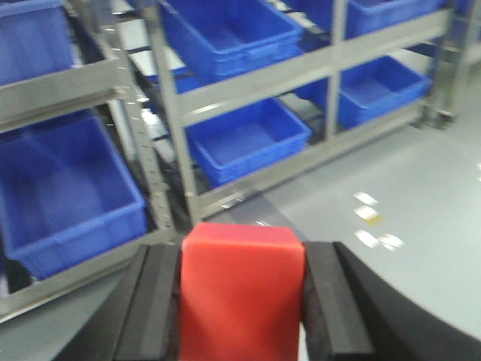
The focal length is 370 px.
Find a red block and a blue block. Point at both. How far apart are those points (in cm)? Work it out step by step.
Red block: pixel (243, 272), depth ≈ 10.1 cm
Blue block: pixel (72, 204), depth ≈ 126.1 cm
Difference across the image ≈ 57.3 cm
Depth difference = 126.1 - 10.1 = 116.0 cm
Distance = sqrt(difference across the image^2 + depth difference^2) = sqrt(57.3^2 + 116.0^2) = 129.4 cm
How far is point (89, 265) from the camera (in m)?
1.128
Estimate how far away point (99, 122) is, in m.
1.351
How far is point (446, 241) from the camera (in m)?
1.250
